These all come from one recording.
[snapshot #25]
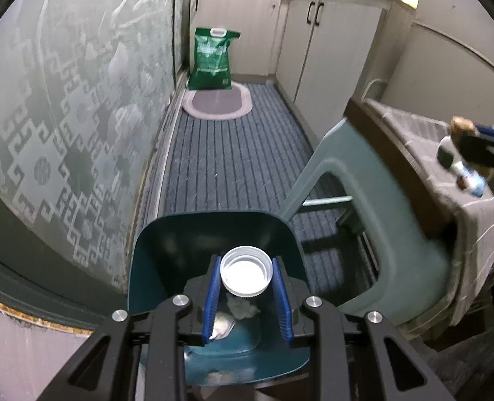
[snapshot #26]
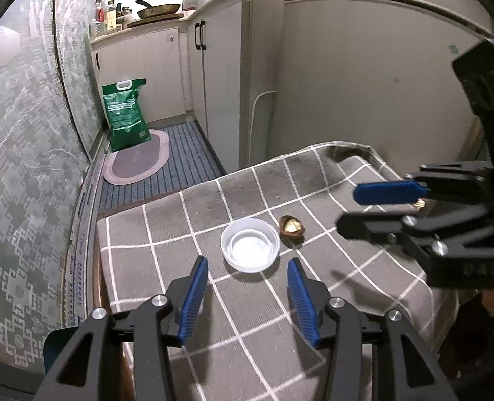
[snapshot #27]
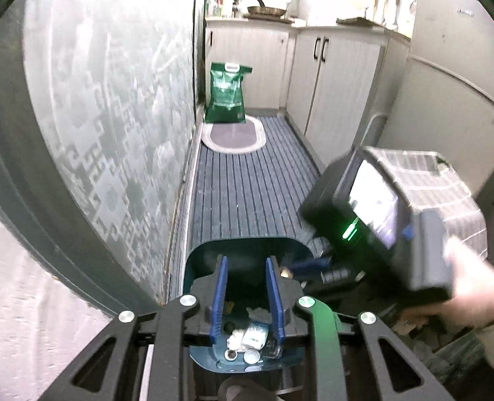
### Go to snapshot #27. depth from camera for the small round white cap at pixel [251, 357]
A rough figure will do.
16 inches

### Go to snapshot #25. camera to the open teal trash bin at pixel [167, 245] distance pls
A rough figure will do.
12 inches

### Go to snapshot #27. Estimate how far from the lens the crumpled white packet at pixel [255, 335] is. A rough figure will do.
17 inches

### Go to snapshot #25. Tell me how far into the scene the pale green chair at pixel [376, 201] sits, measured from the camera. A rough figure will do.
7 inches

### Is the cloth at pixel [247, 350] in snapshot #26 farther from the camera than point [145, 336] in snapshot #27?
yes

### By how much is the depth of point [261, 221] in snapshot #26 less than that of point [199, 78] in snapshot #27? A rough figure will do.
44 inches

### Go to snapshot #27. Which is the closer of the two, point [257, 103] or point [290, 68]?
point [290, 68]

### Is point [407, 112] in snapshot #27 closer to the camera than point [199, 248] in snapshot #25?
no

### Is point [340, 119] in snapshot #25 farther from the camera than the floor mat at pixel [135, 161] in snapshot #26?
no

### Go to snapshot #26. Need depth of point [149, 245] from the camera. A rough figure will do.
5 inches

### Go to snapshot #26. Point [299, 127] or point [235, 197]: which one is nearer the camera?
point [235, 197]

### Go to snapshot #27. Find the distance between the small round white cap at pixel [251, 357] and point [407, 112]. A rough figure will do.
32 inches

